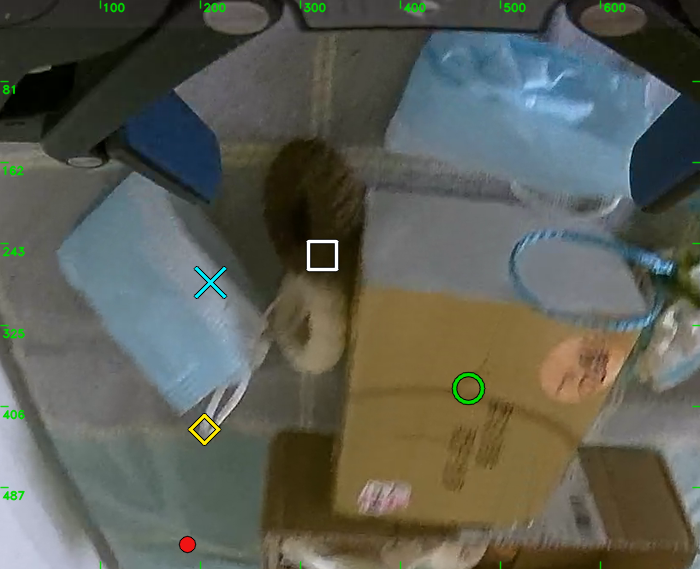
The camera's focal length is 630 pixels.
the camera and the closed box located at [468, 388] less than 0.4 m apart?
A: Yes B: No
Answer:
A: Yes
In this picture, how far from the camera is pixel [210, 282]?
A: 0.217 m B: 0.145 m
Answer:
A: 0.217 m
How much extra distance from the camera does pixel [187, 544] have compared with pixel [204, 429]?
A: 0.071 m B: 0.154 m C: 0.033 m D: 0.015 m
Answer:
B: 0.154 m
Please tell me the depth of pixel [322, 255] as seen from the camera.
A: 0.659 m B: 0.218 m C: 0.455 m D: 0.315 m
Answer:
B: 0.218 m
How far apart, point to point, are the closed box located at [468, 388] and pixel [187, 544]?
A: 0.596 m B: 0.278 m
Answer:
B: 0.278 m
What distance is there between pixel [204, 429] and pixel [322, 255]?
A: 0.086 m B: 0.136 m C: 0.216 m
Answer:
A: 0.086 m
